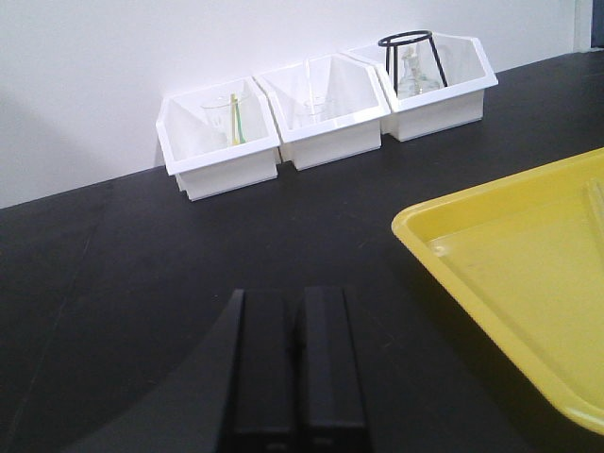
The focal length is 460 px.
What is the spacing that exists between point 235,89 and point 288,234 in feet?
1.200

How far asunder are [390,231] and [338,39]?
461mm

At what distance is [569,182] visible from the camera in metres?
0.451

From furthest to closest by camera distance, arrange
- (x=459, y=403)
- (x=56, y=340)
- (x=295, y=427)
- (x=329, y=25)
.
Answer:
(x=329, y=25)
(x=56, y=340)
(x=459, y=403)
(x=295, y=427)

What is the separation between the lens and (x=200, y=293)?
44.7 centimetres

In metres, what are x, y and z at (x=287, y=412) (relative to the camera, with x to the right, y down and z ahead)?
(-0.001, 0.034, 0.078)

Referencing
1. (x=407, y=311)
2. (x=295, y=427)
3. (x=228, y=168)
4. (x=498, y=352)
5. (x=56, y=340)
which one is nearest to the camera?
(x=295, y=427)

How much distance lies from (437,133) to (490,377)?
45.3 cm

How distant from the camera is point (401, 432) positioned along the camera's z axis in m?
0.073

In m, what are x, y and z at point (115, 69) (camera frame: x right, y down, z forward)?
(-0.281, -0.221, 0.752)

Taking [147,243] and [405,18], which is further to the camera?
[405,18]

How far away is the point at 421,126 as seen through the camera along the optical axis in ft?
2.214

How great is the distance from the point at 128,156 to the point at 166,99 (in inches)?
5.13

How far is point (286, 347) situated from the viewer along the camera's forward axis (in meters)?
0.093

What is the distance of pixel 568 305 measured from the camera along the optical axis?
334 millimetres

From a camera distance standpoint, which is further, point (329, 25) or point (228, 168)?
point (329, 25)

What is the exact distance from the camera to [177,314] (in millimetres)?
426

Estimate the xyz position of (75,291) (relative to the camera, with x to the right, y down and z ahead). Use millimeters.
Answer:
(-230, 90, 502)

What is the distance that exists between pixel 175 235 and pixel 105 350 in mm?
190

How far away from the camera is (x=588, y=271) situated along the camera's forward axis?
360 mm

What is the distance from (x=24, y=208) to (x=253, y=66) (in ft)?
1.472

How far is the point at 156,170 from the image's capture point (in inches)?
31.98
